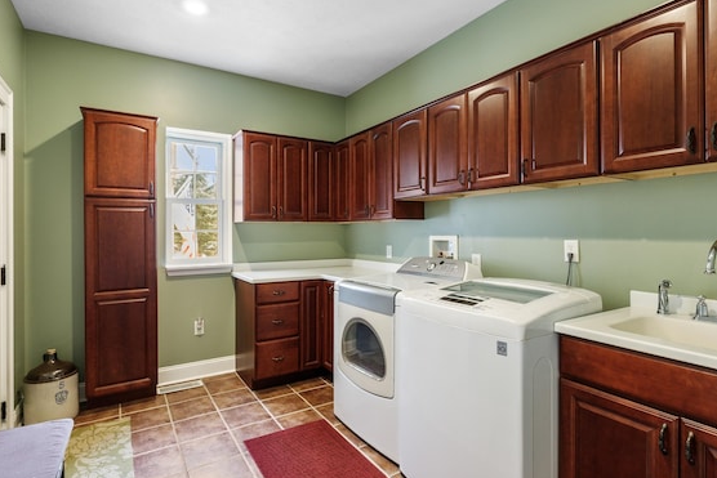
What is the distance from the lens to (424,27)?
294 cm

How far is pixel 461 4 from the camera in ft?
8.69

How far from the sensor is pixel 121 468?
207 centimetres

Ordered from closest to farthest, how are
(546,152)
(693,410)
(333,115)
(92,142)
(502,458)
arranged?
1. (693,410)
2. (502,458)
3. (546,152)
4. (92,142)
5. (333,115)

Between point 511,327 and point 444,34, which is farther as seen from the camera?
point 444,34

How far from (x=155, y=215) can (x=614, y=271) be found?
3.12m

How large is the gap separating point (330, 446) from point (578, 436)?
4.59 feet

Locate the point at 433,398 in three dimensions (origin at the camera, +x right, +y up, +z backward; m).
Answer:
(0.35, -0.75, -1.81)

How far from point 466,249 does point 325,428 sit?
5.21ft

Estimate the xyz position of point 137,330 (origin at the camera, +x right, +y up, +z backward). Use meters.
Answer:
(-1.70, -0.70, -2.89)

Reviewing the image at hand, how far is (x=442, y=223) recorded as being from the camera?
3.06m

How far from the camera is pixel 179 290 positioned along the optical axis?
11.0 feet

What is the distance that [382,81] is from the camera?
3793 millimetres

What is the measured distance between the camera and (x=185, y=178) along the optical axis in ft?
11.4

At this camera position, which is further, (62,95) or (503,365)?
(62,95)

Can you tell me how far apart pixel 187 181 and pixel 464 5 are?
2.61m

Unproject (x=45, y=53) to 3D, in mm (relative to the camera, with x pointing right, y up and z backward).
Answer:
(-2343, 1388, -2866)

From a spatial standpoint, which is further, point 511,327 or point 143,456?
point 143,456

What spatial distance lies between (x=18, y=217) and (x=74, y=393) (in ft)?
4.24

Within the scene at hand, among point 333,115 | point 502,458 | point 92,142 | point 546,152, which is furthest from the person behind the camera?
point 333,115

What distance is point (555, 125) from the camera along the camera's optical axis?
76.6 inches

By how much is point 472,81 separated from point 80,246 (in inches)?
126

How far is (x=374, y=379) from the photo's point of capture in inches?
90.1
